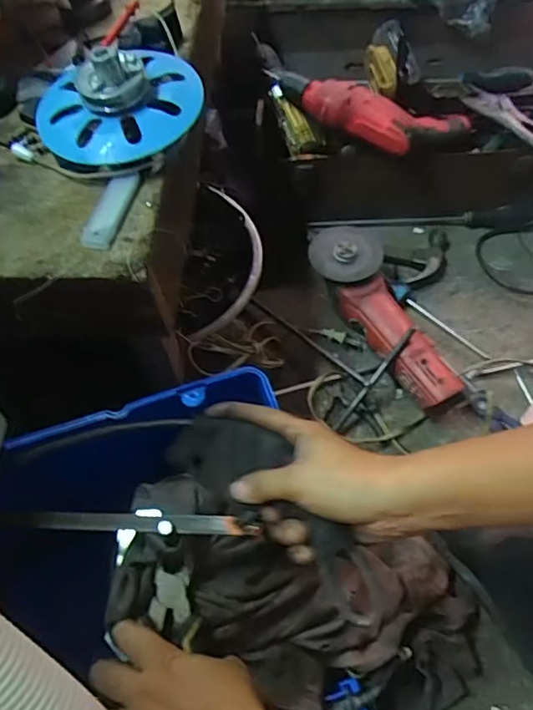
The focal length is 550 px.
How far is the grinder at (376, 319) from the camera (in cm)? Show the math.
Endpoints: (331, 228), (435, 408)
True span ≈ 27.7 cm
Apparent span = √((435 - 331)² + (408 - 228)²) = 208 px
Distance = focal length · true span / apparent span = 550 · 27.7 / 208 = 73.2 cm
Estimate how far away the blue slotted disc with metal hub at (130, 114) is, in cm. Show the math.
Endpoints: (37, 107), (203, 107)
True span ≈ 15.0 cm
Apparent span = 203 - 37 = 166 px
Distance = focal length · true span / apparent span = 550 · 15.0 / 166 = 49.7 cm
